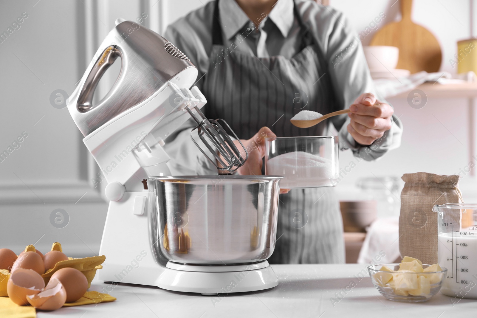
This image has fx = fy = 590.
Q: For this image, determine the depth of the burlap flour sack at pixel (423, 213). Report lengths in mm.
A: 1002 mm
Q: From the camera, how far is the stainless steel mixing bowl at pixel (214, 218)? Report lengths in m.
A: 0.895 m
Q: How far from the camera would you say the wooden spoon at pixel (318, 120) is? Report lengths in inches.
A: 44.3 in
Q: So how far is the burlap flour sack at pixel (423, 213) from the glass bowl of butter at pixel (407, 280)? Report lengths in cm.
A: 16.4 cm
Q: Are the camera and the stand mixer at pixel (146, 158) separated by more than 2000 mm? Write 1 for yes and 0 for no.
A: 0
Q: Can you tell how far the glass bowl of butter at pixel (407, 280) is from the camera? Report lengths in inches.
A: 34.6 in
